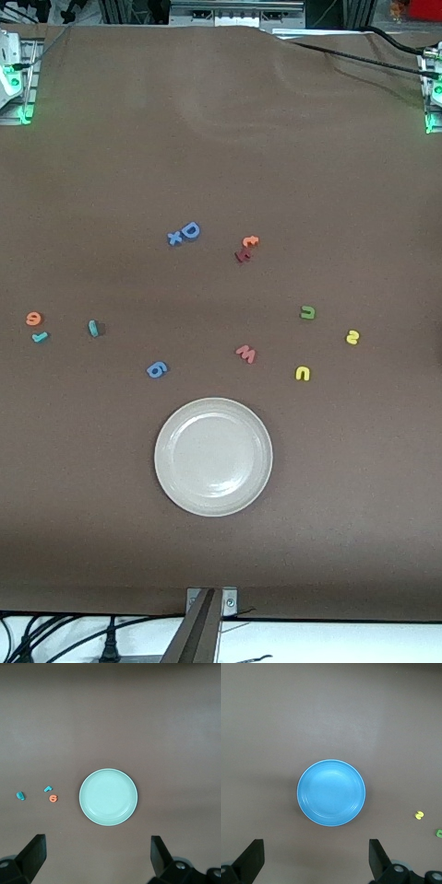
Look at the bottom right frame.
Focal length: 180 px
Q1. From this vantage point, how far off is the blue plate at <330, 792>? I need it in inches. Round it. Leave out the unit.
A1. 21

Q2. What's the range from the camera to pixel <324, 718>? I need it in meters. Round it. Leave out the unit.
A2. 0.51

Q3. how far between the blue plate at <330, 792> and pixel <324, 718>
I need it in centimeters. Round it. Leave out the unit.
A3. 22

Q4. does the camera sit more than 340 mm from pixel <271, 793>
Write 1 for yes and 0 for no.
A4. 1

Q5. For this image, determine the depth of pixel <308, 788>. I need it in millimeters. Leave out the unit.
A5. 530

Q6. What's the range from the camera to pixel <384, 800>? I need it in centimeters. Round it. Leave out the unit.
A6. 55

